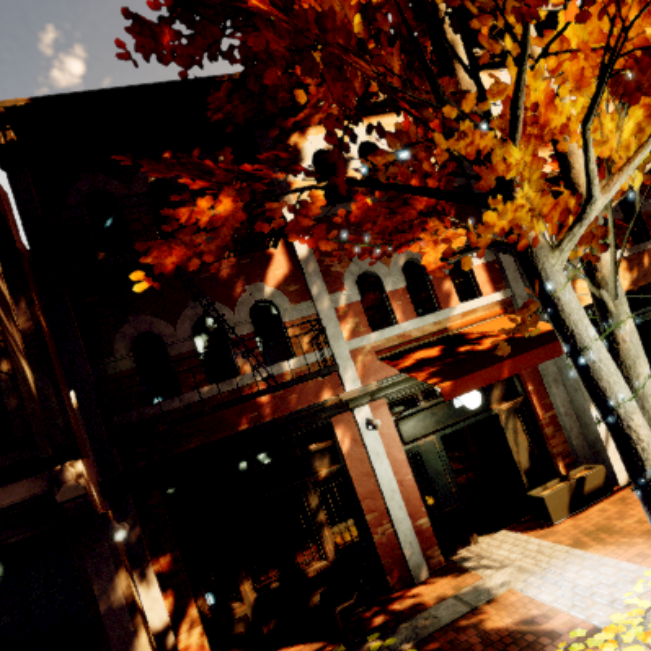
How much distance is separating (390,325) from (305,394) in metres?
2.14

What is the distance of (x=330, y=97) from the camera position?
10.9 ft

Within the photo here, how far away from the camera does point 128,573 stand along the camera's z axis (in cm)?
690

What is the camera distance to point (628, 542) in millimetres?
7143

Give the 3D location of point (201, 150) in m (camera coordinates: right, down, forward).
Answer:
(-2.17, -3.08, 9.55)

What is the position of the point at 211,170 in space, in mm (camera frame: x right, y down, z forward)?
(-1117, -1531, 5342)

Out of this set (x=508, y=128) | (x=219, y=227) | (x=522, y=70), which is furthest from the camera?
(x=219, y=227)

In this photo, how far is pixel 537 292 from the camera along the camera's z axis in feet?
16.5

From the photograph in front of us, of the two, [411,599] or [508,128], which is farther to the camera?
[411,599]

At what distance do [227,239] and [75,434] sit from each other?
3.87 meters

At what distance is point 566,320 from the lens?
4891 millimetres

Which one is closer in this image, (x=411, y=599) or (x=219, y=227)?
(x=219, y=227)

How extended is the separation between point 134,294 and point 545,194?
655 centimetres

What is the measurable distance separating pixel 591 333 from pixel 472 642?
412 cm

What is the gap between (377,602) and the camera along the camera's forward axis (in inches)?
331

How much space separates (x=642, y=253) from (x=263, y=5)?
427 inches

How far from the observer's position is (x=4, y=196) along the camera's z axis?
7651 mm

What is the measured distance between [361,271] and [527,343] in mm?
3239

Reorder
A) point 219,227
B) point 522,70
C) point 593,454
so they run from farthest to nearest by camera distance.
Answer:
point 593,454 > point 219,227 > point 522,70

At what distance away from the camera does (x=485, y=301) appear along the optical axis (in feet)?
33.4

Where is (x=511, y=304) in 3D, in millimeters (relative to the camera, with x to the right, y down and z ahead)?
(3803, -414, 10387)

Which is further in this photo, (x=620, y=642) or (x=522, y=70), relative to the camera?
(x=620, y=642)

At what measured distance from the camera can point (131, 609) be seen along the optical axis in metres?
6.70
